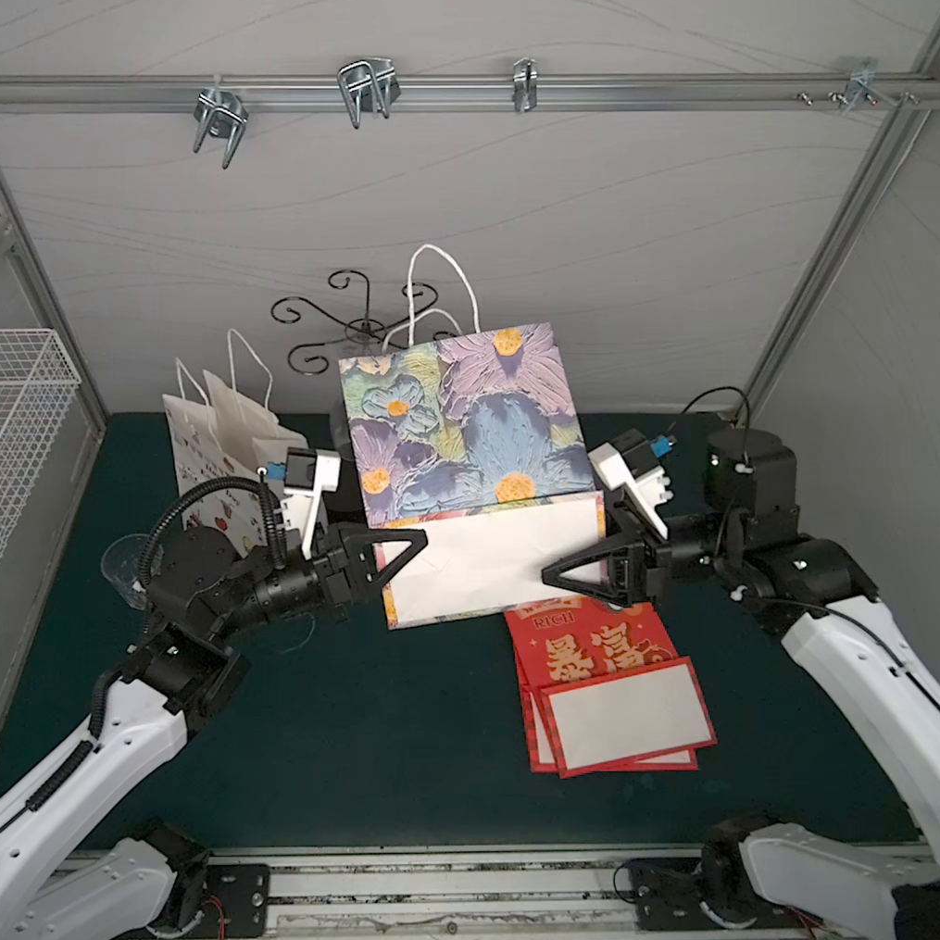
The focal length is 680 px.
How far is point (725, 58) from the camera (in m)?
0.813
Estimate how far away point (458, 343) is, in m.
0.633
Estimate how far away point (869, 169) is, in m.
0.907
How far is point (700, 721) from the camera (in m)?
0.861
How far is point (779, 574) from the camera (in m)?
0.523
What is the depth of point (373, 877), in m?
0.774
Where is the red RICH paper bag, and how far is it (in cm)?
(537, 713), 87.4 cm
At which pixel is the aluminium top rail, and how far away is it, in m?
(412, 90), 0.801 m
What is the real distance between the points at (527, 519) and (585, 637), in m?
0.414
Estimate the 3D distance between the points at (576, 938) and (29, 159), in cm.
117.0
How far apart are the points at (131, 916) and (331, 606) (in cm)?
33.6
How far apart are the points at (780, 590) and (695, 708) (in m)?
0.421
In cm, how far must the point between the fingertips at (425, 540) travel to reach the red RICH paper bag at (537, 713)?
38.7
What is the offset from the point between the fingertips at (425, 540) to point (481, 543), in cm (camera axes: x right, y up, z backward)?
5.0, -0.2, 0.3
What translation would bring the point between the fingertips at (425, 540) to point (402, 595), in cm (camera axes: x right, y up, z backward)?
-2.1, -5.2, -0.5
